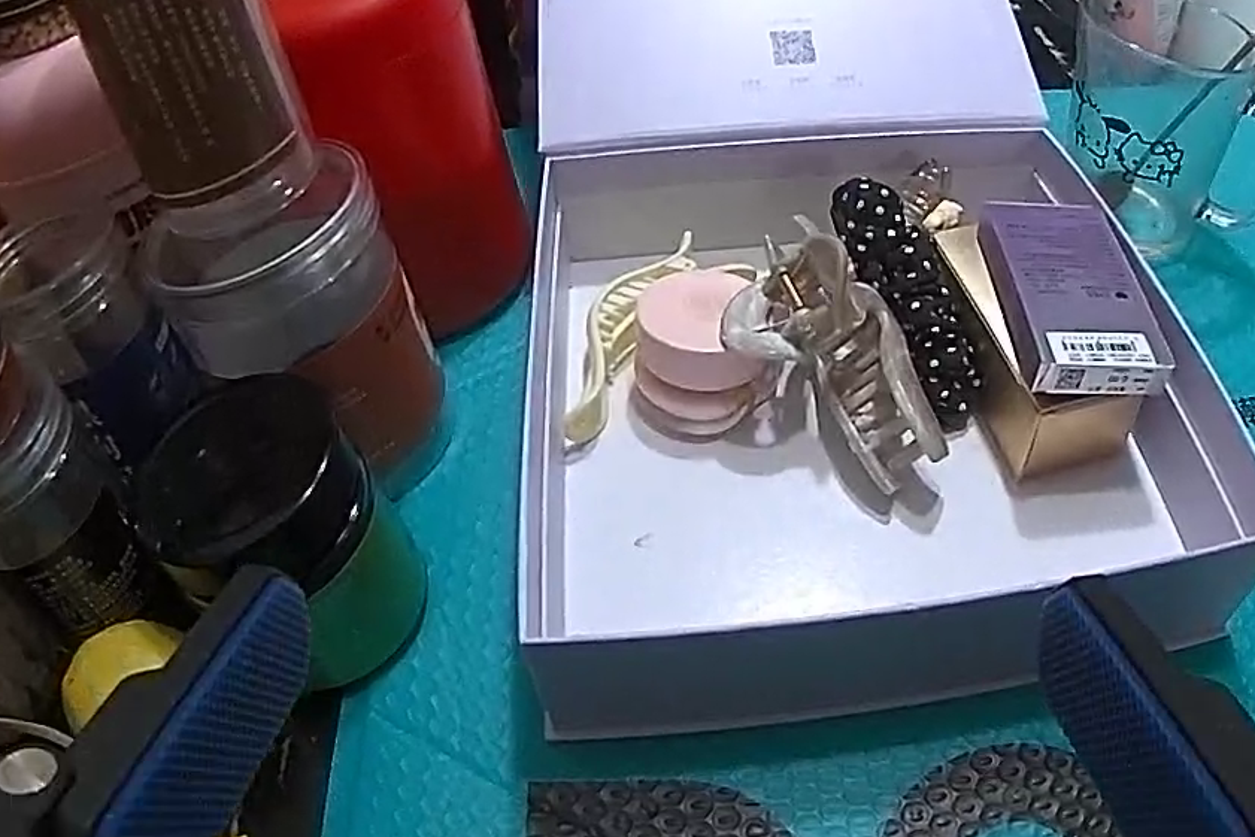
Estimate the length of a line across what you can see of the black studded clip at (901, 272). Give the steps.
Real span ≈ 9.8 cm
Endpoints: (851, 179), (976, 408)
Span in the image = √((976 − 851)² + (408 − 179)²) = 261 px
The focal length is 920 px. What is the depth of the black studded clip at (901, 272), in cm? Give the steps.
Depth = focal length × real span / span in the image = 920 × 9.8 / 261 = 34.5 cm
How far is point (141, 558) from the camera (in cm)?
24.8
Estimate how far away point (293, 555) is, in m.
0.224
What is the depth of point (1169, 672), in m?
0.082
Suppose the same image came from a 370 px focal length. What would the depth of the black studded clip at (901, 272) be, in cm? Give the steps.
Depth = focal length × real span / span in the image = 370 × 9.8 / 261 = 13.9 cm
